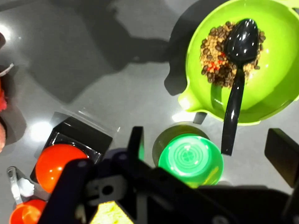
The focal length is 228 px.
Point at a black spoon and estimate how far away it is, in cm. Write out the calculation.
Position in the image: (237, 87)
Edge pixels: (235, 135), (242, 19)
Span in pixels = √((242 - 235)² + (135 - 19)²) = 116 px
Actual span ≈ 18.5 cm
Depth = focal length · actual span / span in pixels = 228 · 18.5 / 116 = 36.4 cm
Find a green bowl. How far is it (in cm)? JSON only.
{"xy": [288, 71], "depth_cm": 38.4}
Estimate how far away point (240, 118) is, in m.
0.395
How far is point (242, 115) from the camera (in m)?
0.404
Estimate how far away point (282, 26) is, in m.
0.351
